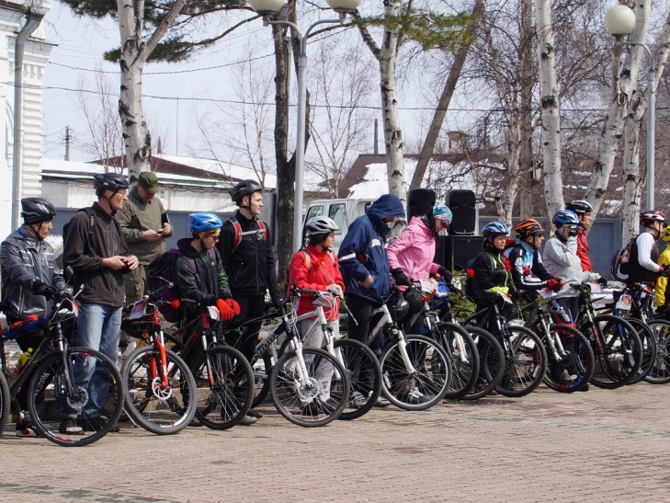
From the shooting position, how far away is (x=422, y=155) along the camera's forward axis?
3273 centimetres

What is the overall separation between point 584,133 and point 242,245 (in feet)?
102

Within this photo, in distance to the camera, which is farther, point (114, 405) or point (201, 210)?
point (201, 210)

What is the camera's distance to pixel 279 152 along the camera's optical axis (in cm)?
2377

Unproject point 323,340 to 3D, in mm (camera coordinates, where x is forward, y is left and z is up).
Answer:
(9827, 101, -753)

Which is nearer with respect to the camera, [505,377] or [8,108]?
[505,377]

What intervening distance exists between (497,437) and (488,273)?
277 centimetres

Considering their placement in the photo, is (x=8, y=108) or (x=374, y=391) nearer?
(x=374, y=391)

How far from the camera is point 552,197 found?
1720cm

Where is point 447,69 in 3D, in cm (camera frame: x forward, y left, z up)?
(3365, -324, 525)

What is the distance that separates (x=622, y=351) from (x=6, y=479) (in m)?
6.87

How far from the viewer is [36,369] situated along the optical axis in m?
8.47

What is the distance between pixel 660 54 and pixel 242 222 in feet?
48.4

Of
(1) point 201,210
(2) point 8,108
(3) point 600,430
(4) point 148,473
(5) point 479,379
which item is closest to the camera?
(4) point 148,473

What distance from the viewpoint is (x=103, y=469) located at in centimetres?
746

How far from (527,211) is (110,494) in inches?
1325

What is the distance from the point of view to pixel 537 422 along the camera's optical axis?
9676 mm

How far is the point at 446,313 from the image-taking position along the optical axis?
11.2 metres

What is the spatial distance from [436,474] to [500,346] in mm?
3593

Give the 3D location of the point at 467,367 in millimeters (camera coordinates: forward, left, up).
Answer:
(10559, -1198, -1049)

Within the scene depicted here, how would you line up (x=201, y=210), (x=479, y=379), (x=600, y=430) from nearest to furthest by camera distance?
(x=600, y=430) → (x=479, y=379) → (x=201, y=210)

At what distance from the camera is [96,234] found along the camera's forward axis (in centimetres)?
885

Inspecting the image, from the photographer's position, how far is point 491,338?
10.6 meters
